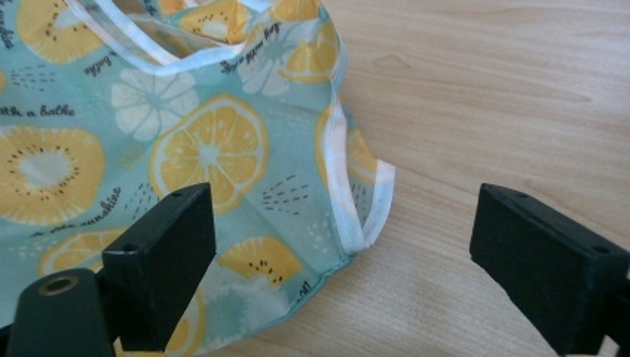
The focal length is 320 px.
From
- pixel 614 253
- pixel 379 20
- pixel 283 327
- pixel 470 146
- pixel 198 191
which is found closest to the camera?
pixel 614 253

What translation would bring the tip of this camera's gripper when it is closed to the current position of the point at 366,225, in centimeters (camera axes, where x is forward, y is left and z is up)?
(3.0, -1.4, -1.4)

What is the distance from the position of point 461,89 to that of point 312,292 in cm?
13.0

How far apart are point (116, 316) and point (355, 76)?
0.524ft

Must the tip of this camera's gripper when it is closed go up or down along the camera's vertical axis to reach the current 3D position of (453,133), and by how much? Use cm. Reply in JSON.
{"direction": "up", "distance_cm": 2.9}

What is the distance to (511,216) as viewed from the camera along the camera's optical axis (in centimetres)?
7.9

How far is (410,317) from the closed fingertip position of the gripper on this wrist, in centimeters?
5.9

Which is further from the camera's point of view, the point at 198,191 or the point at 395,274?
the point at 395,274

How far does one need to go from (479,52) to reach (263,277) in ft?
0.55

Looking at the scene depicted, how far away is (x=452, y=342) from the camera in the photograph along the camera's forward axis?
123 millimetres

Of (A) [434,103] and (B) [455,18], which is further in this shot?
(B) [455,18]

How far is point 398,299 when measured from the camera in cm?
13.1

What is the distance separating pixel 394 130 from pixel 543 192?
0.07m

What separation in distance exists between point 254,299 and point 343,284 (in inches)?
1.46

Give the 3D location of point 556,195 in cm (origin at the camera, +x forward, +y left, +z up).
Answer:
(14.3, -10.8, -0.8)

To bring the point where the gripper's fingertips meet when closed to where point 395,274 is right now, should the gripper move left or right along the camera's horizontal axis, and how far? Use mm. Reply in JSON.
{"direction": "right", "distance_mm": 25}

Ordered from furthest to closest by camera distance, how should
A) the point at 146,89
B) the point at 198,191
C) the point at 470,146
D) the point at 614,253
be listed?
1. the point at 146,89
2. the point at 470,146
3. the point at 198,191
4. the point at 614,253

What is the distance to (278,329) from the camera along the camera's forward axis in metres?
0.13

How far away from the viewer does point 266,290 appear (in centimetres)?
13.1

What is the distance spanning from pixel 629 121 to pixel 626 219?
0.172ft

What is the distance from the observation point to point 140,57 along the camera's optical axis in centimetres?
18.3

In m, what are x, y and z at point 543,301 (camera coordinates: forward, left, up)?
(0.070, -0.050, -0.027)

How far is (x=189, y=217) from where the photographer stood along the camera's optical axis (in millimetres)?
82

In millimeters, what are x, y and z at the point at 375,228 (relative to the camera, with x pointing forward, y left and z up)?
(143, -27, -22)

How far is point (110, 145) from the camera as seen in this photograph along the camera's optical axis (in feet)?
0.58

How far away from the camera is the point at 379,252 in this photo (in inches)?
5.52

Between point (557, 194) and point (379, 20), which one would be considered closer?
point (557, 194)
